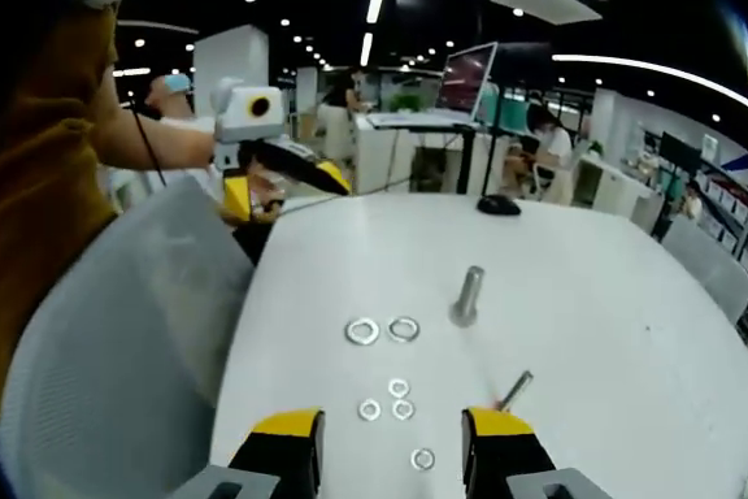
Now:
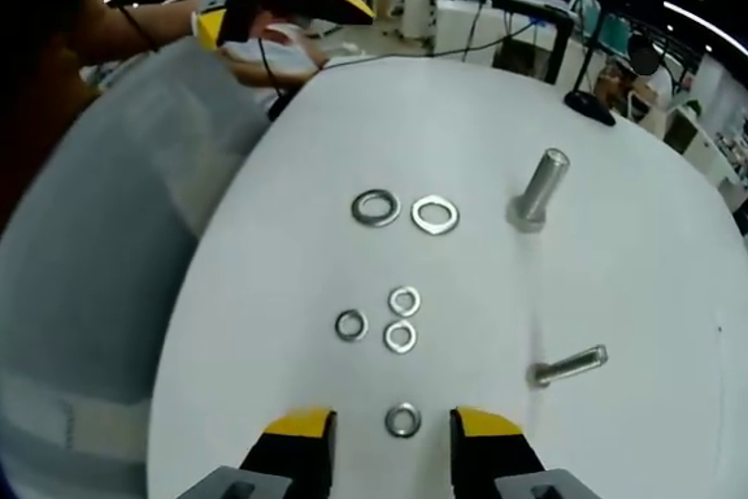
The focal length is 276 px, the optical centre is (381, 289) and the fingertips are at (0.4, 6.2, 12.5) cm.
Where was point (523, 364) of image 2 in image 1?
[489, 404]
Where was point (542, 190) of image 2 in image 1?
[470, 295]
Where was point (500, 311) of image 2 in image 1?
[462, 379]
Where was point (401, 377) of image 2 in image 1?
[411, 433]
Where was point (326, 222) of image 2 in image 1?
[327, 347]
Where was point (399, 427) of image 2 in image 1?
[417, 465]
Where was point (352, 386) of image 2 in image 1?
[380, 447]
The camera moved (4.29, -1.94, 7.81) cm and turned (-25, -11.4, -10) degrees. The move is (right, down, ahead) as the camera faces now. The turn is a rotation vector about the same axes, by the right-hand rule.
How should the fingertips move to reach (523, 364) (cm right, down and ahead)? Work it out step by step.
In image 1: (489, 404)
Lens distortion: too large to triangulate
Estimated depth ≈ 14.4 cm
Right of the camera ≈ 8.4 cm
Down from the camera ≈ 4.5 cm
Offset = (right, down, depth) − fingertips = (8.4, 4.5, 14.4) − (0.4, 6.2, 12.5) = (8.0, -1.7, 1.9) cm
Between the fingers? no
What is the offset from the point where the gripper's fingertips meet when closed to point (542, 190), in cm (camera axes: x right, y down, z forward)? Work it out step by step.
In image 1: (470, 295)
Lens distortion: too large to triangulate
Estimated depth ≈ 15.2 cm
Right of the camera ≈ 10.6 cm
Down from the camera ≈ -6.6 cm
Offset = (right, down, depth) − fingertips = (10.6, -6.6, 15.2) − (0.4, 6.2, 12.5) = (10.2, -12.8, 2.7) cm
Between the fingers? no
